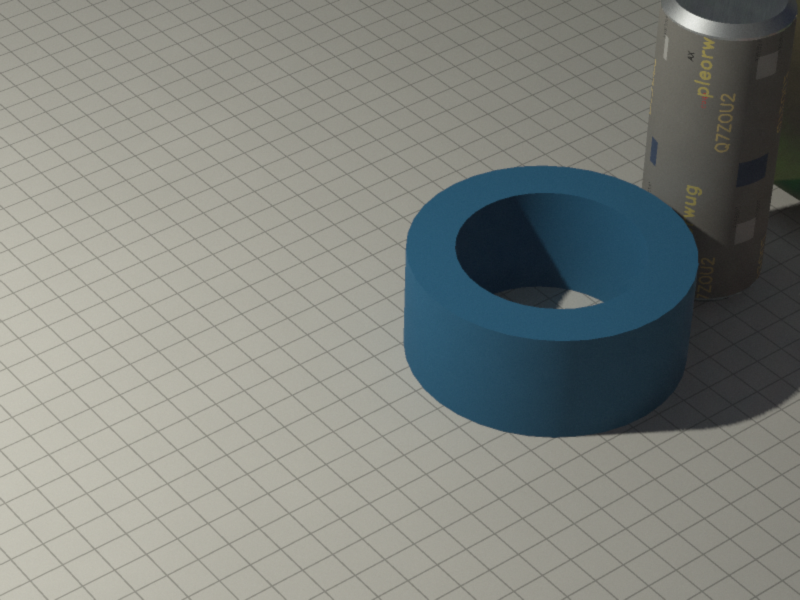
A string stretched from point (x=379, y=388) to point (x=542, y=16) would measure 29.4 cm.
Given point (x=542, y=16) and point (x=711, y=104), the farther one from the lens is point (x=542, y=16).
Point (x=730, y=205) sits 94.8 cm from the camera.
